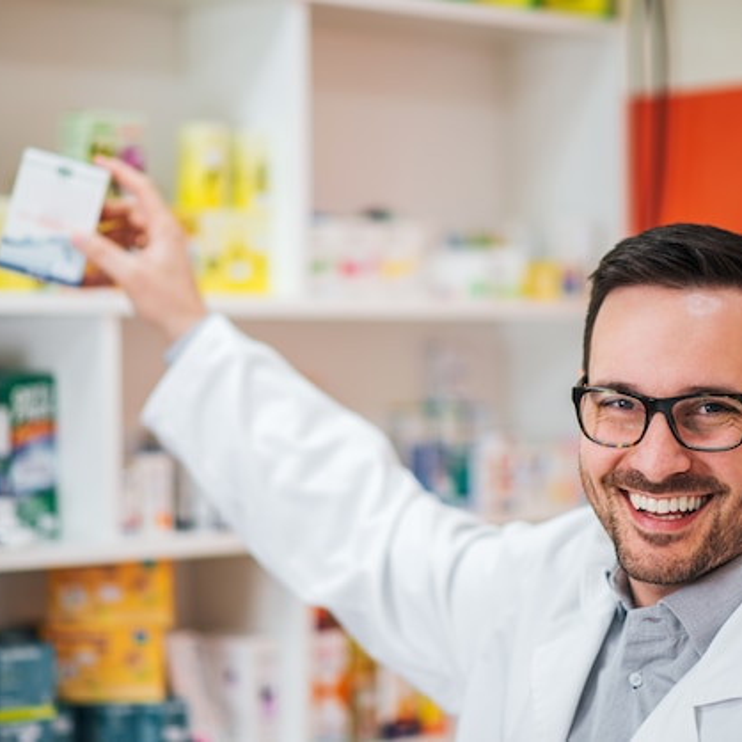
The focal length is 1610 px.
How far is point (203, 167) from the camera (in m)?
3.285
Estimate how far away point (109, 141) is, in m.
3.080
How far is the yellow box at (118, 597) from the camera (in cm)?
315.4
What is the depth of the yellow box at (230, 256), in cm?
326.8
